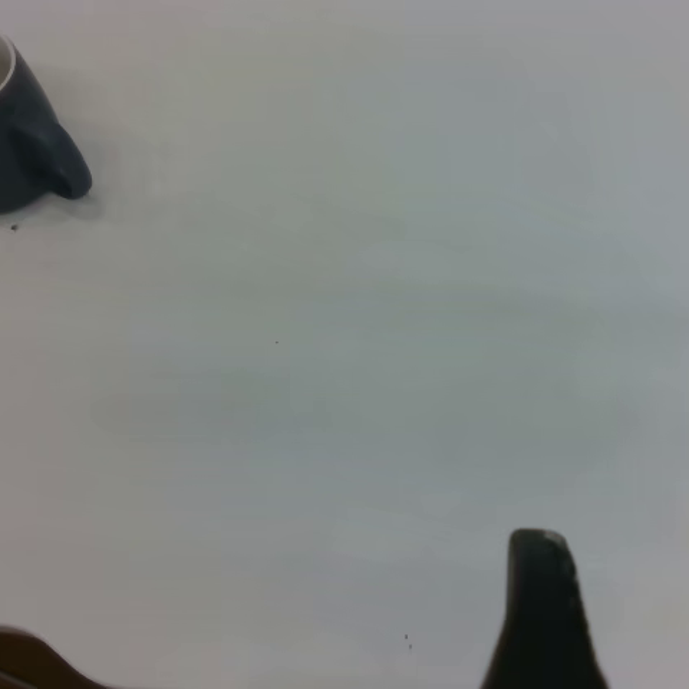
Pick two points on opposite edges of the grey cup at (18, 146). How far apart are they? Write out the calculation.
Real span ≈ 9.7 cm
Edges: (18, 50), (18, 210)
Span in pixels = 210 − 50 = 160 px
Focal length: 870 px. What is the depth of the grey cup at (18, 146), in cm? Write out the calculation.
Depth = focal length × real span / span in pixels = 870 × 9.7 / 160 = 52.7 cm
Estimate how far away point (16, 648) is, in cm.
43.4
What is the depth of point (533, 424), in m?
0.500
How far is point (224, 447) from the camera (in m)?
0.487
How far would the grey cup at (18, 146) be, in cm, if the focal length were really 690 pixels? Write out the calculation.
Depth = focal length × real span / span in pixels = 690 × 9.7 / 160 = 41.8 cm
